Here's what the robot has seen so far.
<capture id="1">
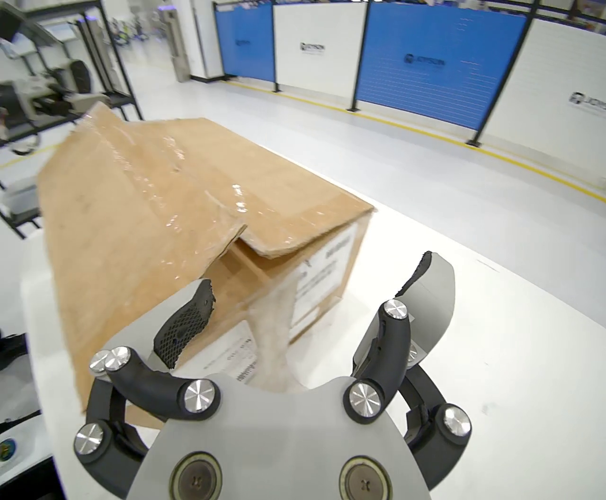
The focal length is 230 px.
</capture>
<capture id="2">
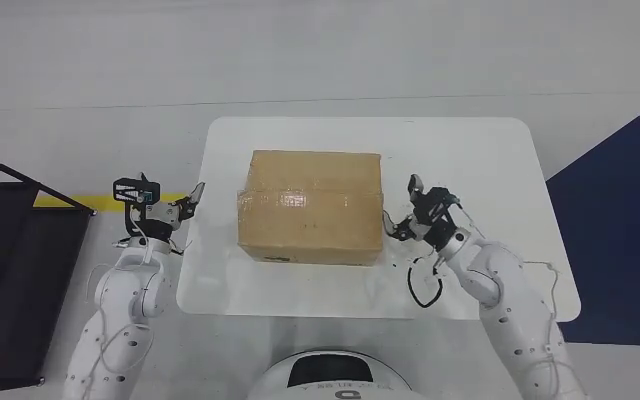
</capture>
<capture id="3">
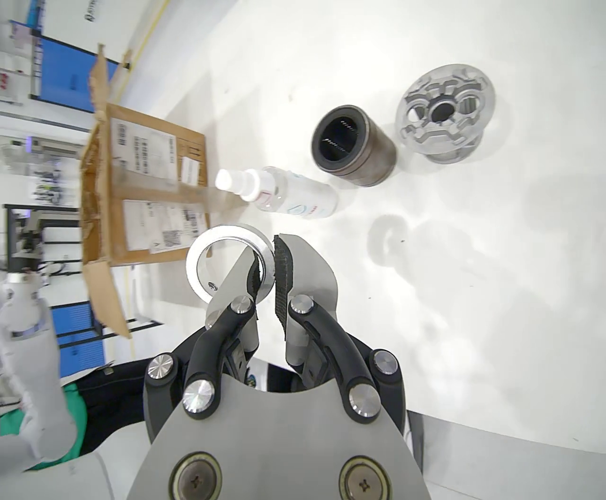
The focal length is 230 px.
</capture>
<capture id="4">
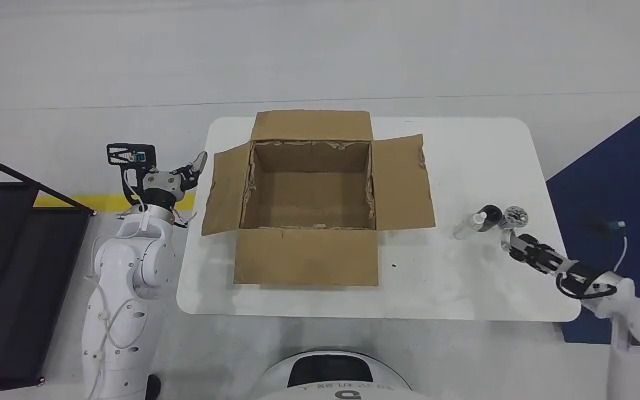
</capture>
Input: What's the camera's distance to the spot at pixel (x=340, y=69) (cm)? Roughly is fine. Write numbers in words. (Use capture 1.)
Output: two hundred seventy-five centimetres
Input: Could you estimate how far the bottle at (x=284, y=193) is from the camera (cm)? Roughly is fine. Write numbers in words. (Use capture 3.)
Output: nineteen centimetres
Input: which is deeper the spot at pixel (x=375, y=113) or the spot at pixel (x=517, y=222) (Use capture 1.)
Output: the spot at pixel (x=375, y=113)
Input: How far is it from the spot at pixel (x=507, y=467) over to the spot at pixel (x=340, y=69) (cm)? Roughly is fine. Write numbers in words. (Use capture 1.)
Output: three hundred fifty-four centimetres
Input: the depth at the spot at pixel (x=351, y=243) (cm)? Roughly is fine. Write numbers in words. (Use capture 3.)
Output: twenty-four centimetres
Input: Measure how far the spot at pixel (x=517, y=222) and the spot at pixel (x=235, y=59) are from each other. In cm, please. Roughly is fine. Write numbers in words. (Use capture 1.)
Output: four hundred fifty-two centimetres
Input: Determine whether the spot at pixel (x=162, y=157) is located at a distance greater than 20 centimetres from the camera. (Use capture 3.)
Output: yes
